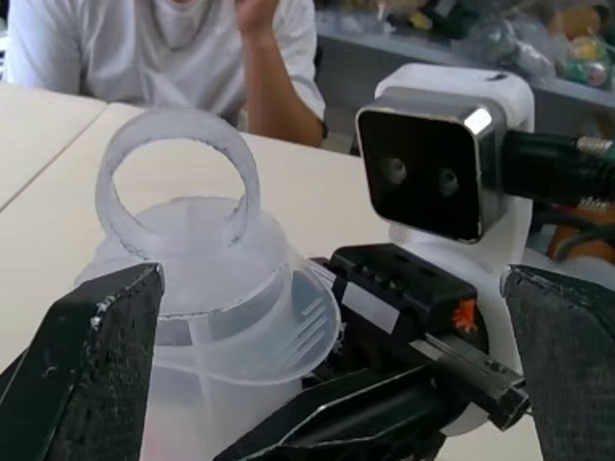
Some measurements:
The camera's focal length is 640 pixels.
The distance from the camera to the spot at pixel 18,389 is 6.4 centimetres.
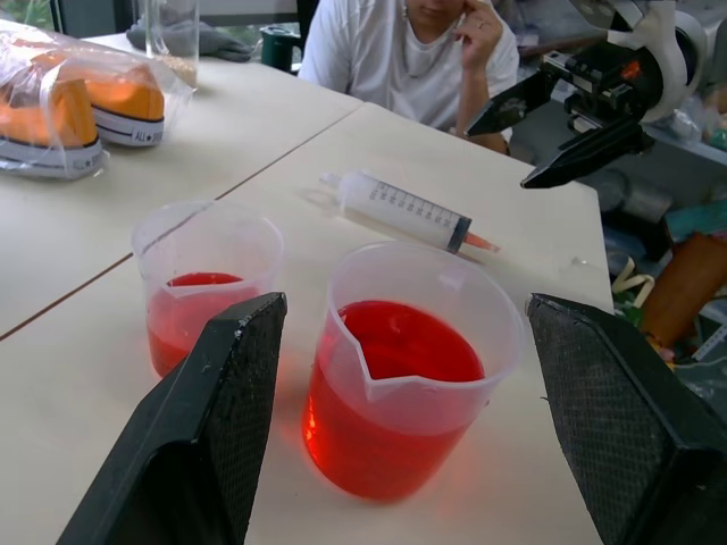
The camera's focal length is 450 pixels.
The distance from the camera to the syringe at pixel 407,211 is 44.5 centimetres.
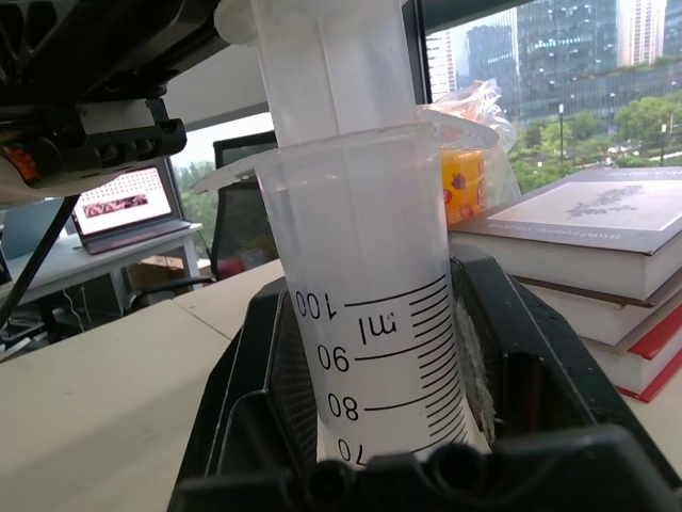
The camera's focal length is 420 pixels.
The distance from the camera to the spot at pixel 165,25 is 7.5 centimetres.
